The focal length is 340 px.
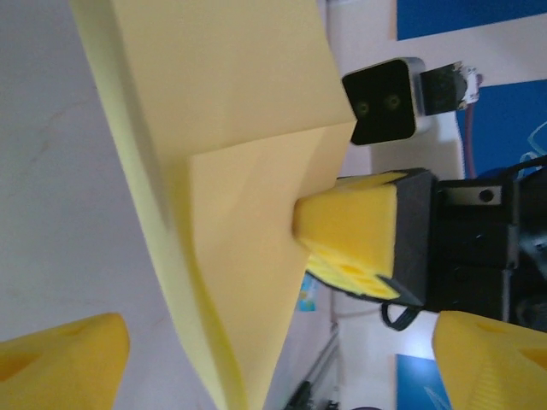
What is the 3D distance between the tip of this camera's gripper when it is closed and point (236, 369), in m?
0.018

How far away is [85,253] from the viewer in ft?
0.678

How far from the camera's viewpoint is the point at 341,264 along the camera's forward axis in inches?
4.90

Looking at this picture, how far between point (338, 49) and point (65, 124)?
640 mm

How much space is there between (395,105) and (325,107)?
6.7 cm

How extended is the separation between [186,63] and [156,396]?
10.36 inches

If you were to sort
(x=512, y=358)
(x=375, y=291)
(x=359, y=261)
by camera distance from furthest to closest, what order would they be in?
(x=375, y=291) > (x=359, y=261) > (x=512, y=358)

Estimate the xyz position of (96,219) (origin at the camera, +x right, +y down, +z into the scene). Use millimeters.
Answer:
(-113, 10, 213)

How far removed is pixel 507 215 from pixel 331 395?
0.692 m

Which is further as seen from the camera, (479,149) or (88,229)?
(479,149)

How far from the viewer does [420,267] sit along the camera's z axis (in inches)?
5.34

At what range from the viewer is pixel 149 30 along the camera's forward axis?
8.2cm

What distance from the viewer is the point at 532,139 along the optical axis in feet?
1.928

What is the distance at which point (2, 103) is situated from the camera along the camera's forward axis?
0.165 meters

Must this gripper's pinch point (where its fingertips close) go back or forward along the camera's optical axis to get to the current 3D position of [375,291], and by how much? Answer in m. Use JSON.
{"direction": "forward", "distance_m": 0.048}

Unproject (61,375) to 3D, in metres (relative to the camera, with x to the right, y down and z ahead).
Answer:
(-0.043, 0.034, 0.067)

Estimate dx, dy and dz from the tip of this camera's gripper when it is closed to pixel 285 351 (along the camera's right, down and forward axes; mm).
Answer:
(16, 181, 398)

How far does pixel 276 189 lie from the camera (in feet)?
0.368

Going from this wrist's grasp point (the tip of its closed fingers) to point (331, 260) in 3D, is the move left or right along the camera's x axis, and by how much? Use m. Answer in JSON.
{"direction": "right", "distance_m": 0.020}

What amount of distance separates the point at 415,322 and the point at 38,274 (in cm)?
69.5

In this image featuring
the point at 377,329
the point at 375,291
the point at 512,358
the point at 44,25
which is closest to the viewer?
the point at 512,358

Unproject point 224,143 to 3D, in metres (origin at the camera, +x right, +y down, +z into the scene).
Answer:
(-0.014, -0.017, 0.094)

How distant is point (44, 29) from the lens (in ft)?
0.602

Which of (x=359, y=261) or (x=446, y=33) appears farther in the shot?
(x=446, y=33)

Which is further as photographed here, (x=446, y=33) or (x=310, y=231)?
(x=446, y=33)

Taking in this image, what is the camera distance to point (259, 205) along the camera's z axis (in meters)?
0.106

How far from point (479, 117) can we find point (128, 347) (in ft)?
2.300
